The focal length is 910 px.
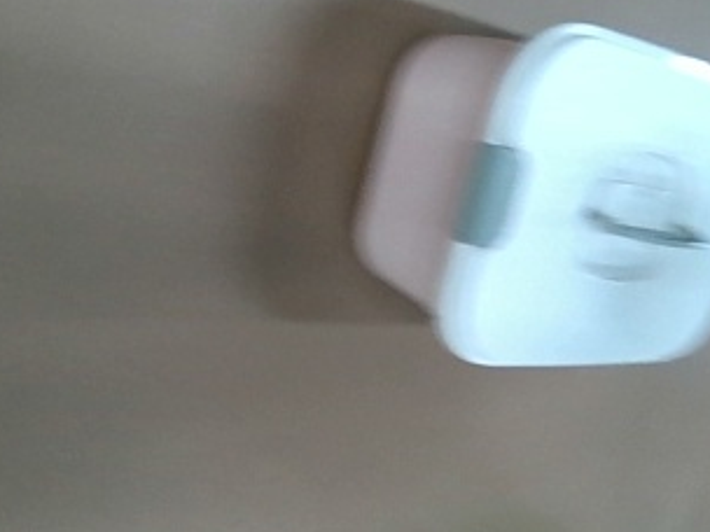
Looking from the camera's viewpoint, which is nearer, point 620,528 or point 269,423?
point 269,423

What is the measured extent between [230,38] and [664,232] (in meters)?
0.358

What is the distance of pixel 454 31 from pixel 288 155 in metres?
0.172

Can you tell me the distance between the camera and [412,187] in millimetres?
649

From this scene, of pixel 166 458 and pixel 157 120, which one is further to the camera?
pixel 166 458

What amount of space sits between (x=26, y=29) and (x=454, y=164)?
0.922ft

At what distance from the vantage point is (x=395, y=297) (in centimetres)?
77.1

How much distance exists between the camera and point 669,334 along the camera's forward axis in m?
0.763

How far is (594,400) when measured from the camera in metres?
1.009

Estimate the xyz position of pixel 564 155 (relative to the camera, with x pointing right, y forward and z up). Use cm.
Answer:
(13.7, 60.1, 7.3)

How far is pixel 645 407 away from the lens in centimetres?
108.1

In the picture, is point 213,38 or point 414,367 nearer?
point 213,38

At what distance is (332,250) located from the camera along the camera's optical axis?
712 millimetres

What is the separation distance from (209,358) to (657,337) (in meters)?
0.367

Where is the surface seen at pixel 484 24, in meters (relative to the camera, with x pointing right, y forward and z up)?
(0.103, 0.728, 0.193)

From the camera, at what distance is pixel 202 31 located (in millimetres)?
585

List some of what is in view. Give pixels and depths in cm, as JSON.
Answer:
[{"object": "box", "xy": [601, 288], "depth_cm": 67.9}]

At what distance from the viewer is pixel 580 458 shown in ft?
3.389
